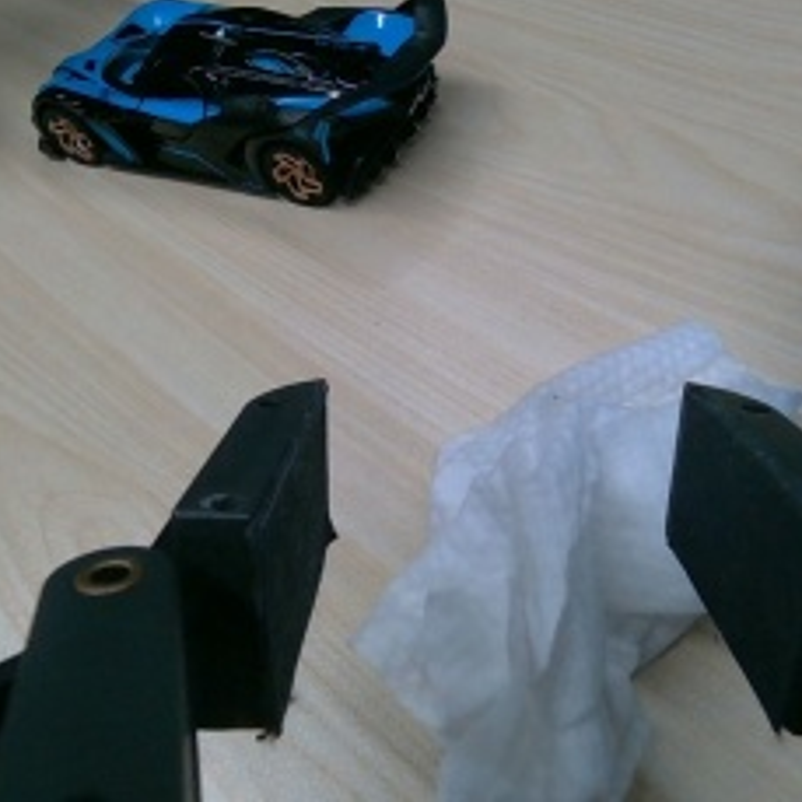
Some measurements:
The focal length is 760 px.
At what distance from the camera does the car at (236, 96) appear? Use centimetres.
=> I'd estimate 22.2 cm.
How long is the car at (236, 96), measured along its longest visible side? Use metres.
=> Looks like 0.132 m.
